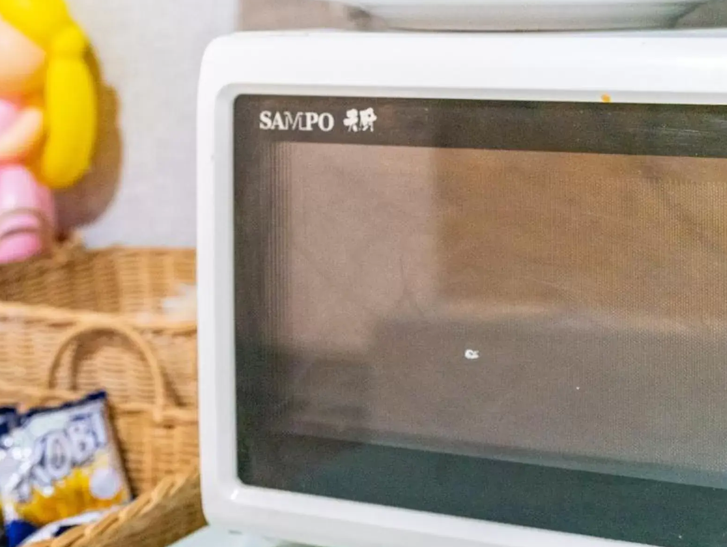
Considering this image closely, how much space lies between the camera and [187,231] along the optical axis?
4.78 feet

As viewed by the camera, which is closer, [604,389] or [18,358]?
[604,389]

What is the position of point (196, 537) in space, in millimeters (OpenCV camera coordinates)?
(-118, 188, 983)

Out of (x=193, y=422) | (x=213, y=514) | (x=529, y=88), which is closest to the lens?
(x=529, y=88)

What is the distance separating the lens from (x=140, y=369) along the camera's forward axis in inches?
44.2

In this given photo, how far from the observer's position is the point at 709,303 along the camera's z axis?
0.73m

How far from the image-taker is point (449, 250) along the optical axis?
0.81 meters

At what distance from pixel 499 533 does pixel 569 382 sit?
4.0 inches

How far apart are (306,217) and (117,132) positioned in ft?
2.23

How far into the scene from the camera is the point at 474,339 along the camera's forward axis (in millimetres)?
812

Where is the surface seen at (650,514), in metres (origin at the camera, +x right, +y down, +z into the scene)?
(0.16, 0.14, 0.76)

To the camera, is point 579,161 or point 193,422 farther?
point 193,422

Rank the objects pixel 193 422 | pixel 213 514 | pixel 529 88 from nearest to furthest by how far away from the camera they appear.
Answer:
pixel 529 88
pixel 213 514
pixel 193 422

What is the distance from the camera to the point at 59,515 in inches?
40.9

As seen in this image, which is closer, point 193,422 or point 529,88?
point 529,88

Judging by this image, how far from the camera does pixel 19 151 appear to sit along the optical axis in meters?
1.41

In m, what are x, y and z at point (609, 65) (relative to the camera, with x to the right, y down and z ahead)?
(0.14, -0.12, 0.73)

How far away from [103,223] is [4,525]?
1.80ft

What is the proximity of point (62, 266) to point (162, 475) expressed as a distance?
0.36 meters

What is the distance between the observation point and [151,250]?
1.43m

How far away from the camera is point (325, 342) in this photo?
856 millimetres

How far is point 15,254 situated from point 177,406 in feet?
1.22

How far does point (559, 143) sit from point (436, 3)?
0.12 m
